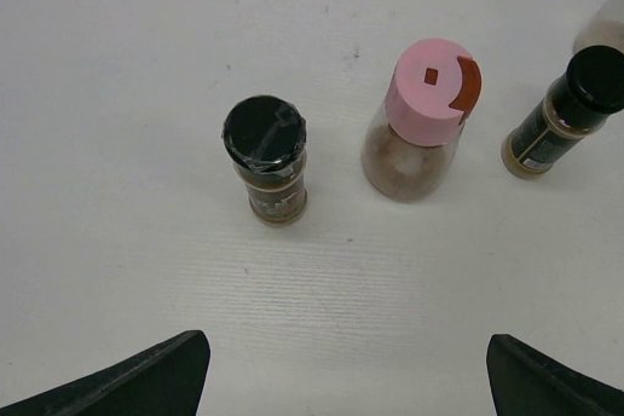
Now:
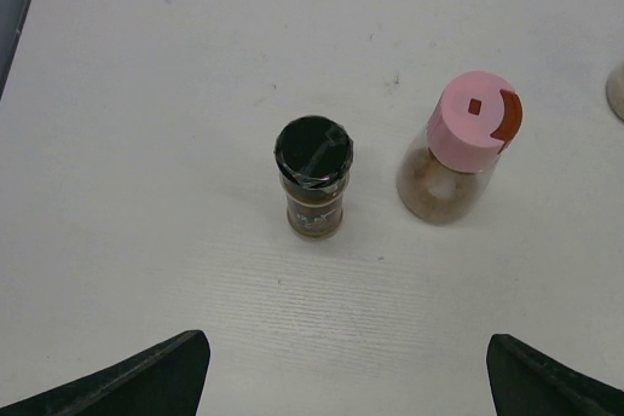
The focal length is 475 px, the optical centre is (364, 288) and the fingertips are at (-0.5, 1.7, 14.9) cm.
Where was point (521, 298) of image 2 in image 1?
[496, 272]
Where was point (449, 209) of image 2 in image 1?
[416, 185]
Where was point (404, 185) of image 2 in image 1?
[369, 163]
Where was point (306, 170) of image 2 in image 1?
[257, 153]
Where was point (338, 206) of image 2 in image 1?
[298, 189]
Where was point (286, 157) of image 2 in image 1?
[234, 141]
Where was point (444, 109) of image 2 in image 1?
[399, 80]
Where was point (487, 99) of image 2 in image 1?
[444, 68]
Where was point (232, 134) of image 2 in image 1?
[186, 120]
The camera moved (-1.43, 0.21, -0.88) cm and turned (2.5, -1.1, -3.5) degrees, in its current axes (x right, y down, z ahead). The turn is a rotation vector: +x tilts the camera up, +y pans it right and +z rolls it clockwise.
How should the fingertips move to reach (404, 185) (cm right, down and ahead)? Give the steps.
Match in image 1: (369, 163)
Lens distortion: small
Without the rotation = (369, 163) rotated by (-2.5, 1.1, 3.5) degrees = (385, 186)
Parallax in x = 385 − 404 = -19 px
Pixels from centre = 385 − 364 = 21 px
Depth = (focal length × move right − pixels from centre × move ahead) ÷ parallax = (475 × (-1.43) − 21 × (-0.88)) ÷ (-19) = (-679.25 − (-18.48)) ÷ (-19) = -660.77 ÷ (-19) = 34.8 cm
Right of the camera = (x − centre x) × depth ÷ focal length = (404 − 364) × 34.8 ÷ 475 = 2.9 cm
Down from the camera = (y − centre y) × depth ÷ focal length = (185 − 288) × 34.8 ÷ 475 = -7.5 cm
From the fingertips = (right, down, depth) − fingertips = (2.9, -7.5, 34.8) − (-0.5, 1.7, 14.9) = (3.4, -9.2, 19.9) cm
Would closing now pinch that exact spot? no
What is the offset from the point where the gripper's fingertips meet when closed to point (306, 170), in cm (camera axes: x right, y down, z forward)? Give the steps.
Match in image 1: (257, 153)
Lens distortion: small
Without the rotation = (257, 153) rotated by (-2.5, 1.1, 3.5) degrees = (275, 170)
Parallax in x = 275 − 306 = -31 px
Pixels from centre = 275 − 364 = -89 px
Depth = (focal length × move right − pixels from centre × move ahead) ÷ parallax = (475 × (-1.43) − (-89) × (-0.88)) ÷ (-31) = (-679.25 − 78.32) ÷ (-31) = -757.57 ÷ (-31) = 24.4 cm
Right of the camera = (x − centre x) × depth ÷ focal length = (306 − 364) × 24.4 ÷ 475 = -3.0 cm
Down from the camera = (y − centre y) × depth ÷ focal length = (170 − 288) × 24.4 ÷ 475 = -6.1 cm
From the fingertips = (right, down, depth) − fingertips = (-3.0, -6.1, 24.4) − (-0.5, 1.7, 14.9) = (-2.5, -7.8, 9.5) cm
Would closing now pinch that exact spot? no
